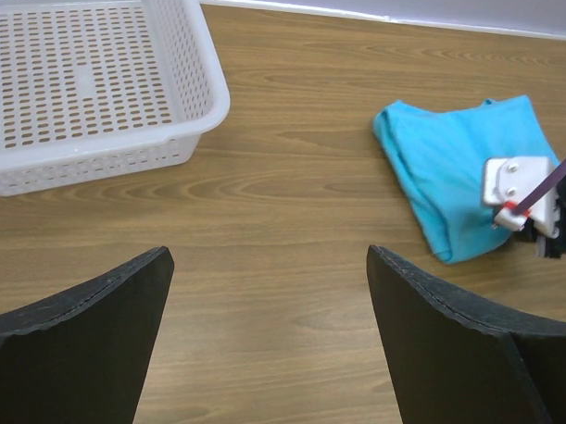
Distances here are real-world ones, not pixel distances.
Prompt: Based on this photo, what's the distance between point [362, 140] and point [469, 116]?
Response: About 14.8 cm.

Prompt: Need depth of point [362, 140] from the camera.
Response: About 45.9 cm.

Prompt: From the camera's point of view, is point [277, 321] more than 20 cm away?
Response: Yes.

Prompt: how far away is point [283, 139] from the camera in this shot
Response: About 43.8 cm.

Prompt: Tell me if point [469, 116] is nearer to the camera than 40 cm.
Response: No.

